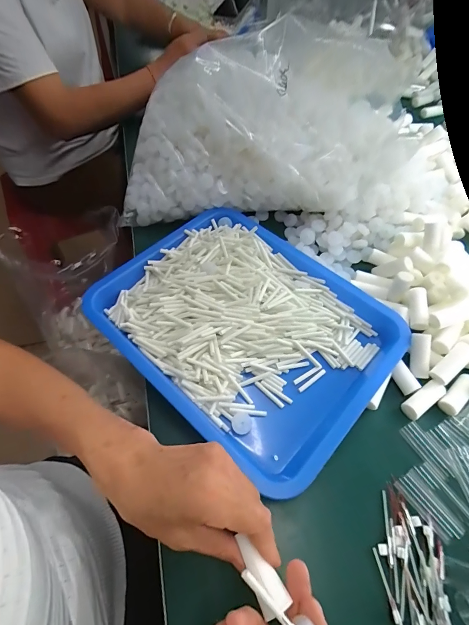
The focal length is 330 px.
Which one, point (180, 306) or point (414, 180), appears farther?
point (414, 180)

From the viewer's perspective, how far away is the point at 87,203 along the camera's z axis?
3.663 ft

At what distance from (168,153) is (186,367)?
11.81 inches

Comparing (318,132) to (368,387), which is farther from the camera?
(318,132)

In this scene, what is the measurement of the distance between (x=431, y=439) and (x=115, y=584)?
39.8cm

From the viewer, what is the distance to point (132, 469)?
0.807 ft

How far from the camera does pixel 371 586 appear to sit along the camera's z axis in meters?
0.28

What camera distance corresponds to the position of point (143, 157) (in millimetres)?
485

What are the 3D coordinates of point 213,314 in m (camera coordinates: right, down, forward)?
(-0.024, 0.003, 0.391)

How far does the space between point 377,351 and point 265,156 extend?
296 mm

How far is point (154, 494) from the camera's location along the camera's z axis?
225 mm

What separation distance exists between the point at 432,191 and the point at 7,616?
0.66m

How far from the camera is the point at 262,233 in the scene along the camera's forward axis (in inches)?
18.42

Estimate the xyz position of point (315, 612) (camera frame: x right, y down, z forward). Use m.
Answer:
(0.051, 0.190, 0.209)

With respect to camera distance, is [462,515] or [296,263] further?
[296,263]

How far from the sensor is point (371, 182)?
18.45 inches

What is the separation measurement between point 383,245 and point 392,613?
41.9 centimetres

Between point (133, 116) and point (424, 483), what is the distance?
2.511 ft

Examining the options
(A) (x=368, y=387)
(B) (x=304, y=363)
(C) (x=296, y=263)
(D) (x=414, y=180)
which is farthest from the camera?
(D) (x=414, y=180)

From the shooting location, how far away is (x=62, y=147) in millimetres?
751

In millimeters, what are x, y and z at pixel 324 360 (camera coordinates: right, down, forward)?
(107, 57, 396)

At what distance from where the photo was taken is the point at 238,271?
42.5 cm

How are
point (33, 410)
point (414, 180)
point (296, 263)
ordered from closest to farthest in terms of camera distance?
point (33, 410) → point (296, 263) → point (414, 180)
